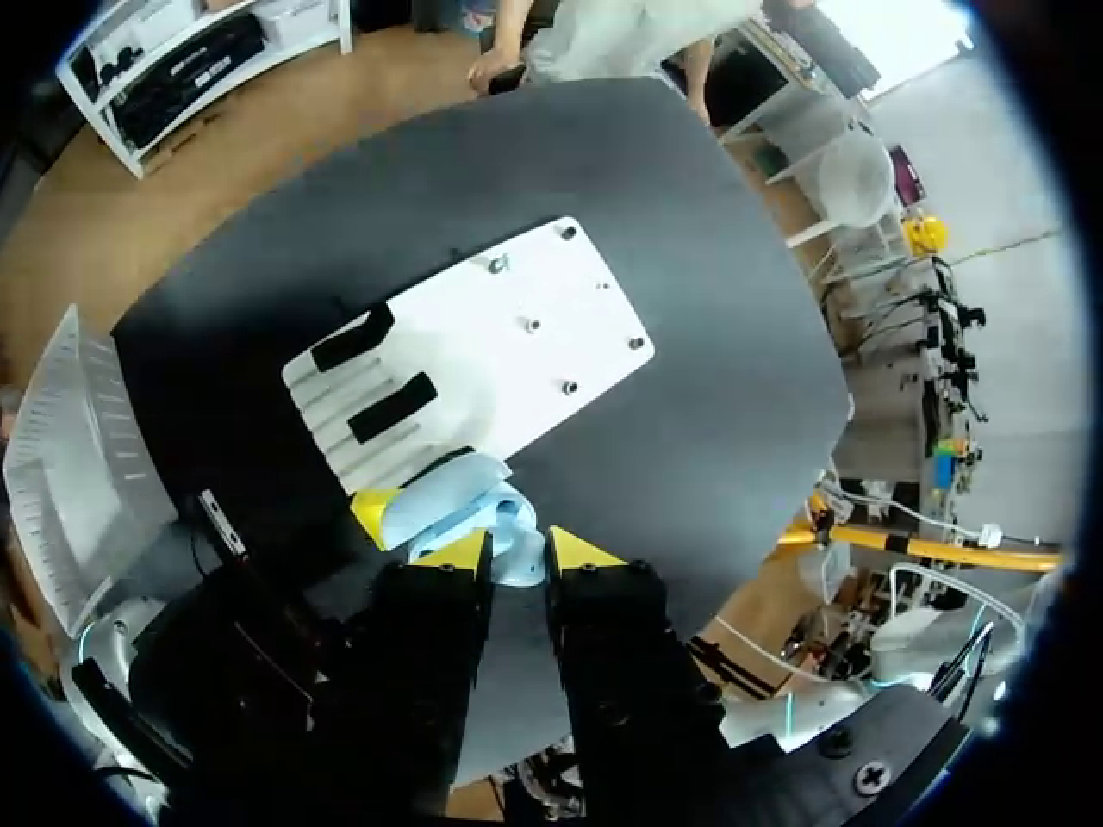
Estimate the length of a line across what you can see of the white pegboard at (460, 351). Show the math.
Physical size ≈ 15.9 cm
Edges: (421, 284), (518, 450)
Size in the image = √((518 - 421)² + (450 - 284)²) = 192 px
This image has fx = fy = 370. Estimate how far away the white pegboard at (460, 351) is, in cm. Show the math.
Distance from the camera = focal length · physical size / size in the image = 370 · 15.9 / 192 = 30.6 cm
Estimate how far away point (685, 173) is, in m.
0.388
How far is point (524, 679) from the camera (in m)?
0.285
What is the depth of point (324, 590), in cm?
24.5
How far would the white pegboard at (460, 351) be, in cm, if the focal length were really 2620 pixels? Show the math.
Distance from the camera = focal length · physical size / size in the image = 2620 · 15.9 / 192 = 217.0 cm
